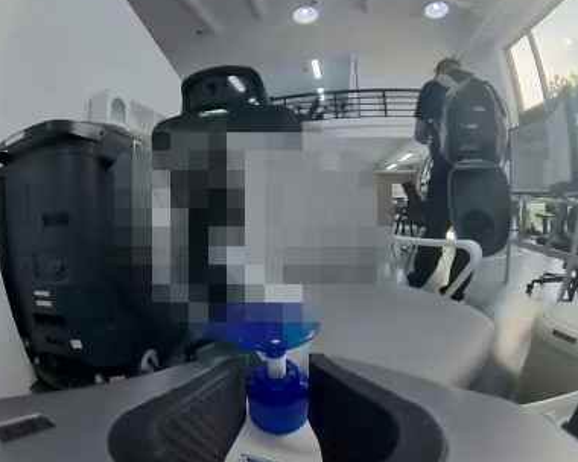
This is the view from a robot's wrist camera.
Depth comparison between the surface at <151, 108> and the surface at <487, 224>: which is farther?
the surface at <151, 108>
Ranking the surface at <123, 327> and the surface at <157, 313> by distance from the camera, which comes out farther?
the surface at <157, 313>
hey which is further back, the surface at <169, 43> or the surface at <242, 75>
the surface at <169, 43>
